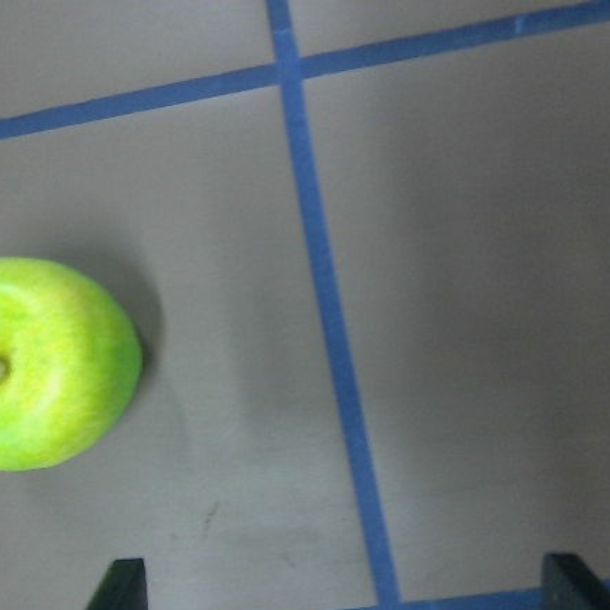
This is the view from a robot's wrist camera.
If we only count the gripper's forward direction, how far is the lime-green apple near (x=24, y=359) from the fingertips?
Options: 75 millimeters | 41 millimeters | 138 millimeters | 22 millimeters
75 millimeters
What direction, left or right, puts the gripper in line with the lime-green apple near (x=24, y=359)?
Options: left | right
left
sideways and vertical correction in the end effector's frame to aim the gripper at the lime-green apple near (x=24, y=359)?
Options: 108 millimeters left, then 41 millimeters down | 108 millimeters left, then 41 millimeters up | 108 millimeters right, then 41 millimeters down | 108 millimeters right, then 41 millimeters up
108 millimeters left, then 41 millimeters up
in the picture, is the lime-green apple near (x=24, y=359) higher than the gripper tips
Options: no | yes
yes
